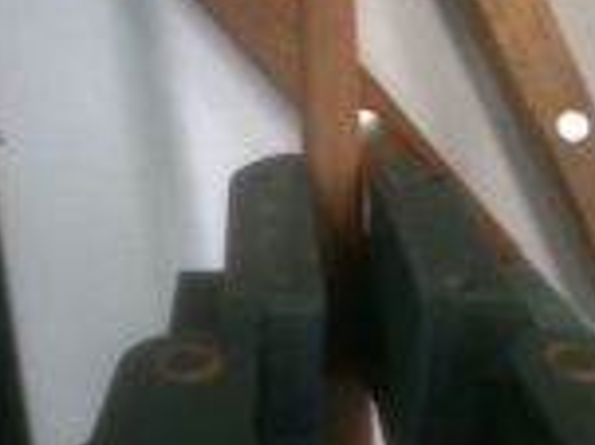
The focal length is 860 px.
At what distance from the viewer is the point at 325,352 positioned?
92 mm

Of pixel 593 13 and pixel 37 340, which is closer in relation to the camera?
pixel 37 340

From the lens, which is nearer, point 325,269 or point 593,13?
point 325,269

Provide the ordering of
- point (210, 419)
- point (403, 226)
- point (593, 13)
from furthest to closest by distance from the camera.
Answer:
point (593, 13) → point (403, 226) → point (210, 419)

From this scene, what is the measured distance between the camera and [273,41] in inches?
6.16

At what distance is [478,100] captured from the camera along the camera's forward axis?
17.2 centimetres

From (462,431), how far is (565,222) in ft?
0.344

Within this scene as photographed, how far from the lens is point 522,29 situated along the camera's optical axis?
0.535ft

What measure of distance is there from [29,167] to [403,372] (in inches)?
4.01

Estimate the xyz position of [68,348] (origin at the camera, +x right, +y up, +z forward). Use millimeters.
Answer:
(-42, -23, 156)

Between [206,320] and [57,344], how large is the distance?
87mm

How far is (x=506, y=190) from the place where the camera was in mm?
172

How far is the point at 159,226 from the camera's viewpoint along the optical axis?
0.160 m

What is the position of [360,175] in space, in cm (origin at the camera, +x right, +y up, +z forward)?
(0.7, 0.5, 9.6)

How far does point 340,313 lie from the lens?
93 millimetres

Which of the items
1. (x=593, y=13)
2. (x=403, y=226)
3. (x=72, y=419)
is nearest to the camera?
(x=403, y=226)

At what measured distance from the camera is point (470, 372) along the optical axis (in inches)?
2.92

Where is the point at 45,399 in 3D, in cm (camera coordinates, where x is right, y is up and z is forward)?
(-4.6, -3.2, 15.5)

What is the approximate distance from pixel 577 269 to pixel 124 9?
3.99 inches

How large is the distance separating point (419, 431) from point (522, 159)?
0.352 ft

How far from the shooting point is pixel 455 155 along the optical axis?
6.72 inches
